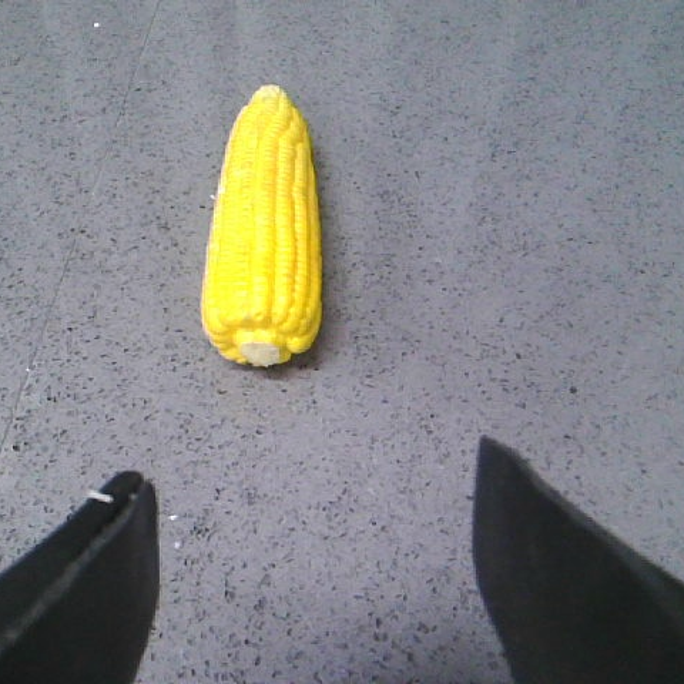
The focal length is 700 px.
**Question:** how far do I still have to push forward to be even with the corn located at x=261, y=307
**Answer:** 0.163 m in the pointing direction.

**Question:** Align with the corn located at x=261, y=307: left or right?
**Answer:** Going by the photo, left.

